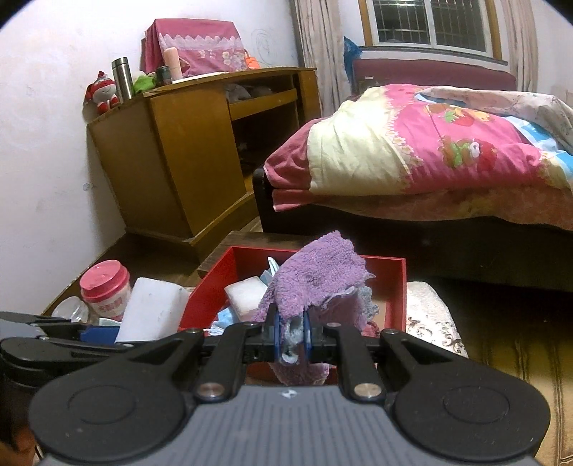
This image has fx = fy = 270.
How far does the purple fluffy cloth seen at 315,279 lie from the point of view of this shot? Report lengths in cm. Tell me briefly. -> Around 15.3 centimeters.
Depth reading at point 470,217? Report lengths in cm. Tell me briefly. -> Roughly 40.8 centimeters from the viewpoint.
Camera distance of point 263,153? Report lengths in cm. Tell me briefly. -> Estimated at 149.2 centimeters.
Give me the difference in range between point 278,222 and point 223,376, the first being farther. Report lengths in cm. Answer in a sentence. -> Depth difference is 51.5 centimeters.
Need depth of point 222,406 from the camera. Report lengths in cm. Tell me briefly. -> 5.0 centimeters.
